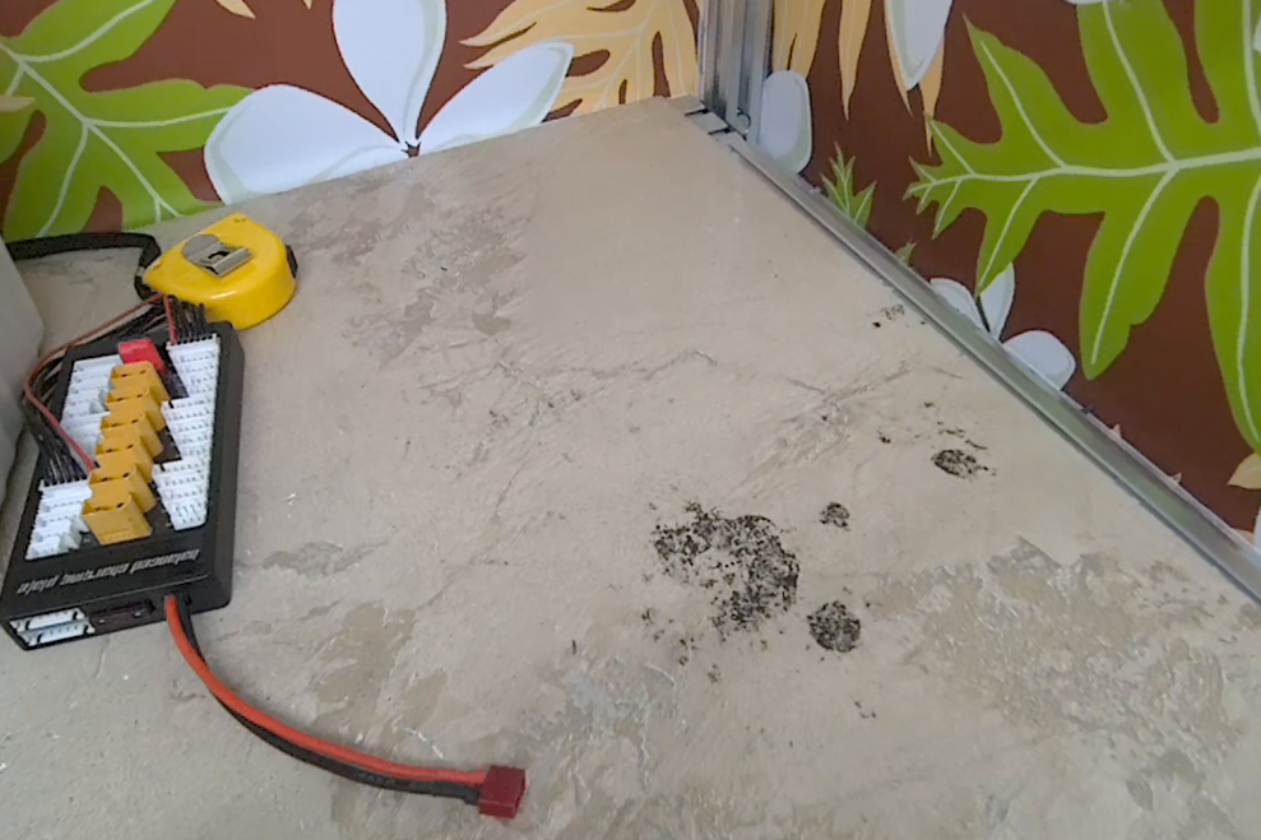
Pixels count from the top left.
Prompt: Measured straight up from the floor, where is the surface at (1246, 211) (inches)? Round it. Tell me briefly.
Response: Its height is 3 inches.

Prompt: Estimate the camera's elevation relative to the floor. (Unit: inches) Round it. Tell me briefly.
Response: The camera is at 10 inches.

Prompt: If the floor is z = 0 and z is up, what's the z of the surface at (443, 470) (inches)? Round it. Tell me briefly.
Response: It's 0 inches up.

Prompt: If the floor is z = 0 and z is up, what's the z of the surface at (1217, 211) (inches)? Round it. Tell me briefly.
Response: Its height is 3 inches.

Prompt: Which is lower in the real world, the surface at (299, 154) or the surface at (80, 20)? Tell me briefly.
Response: It's the surface at (299, 154).

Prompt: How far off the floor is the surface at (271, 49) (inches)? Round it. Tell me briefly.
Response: It's 2 inches up.

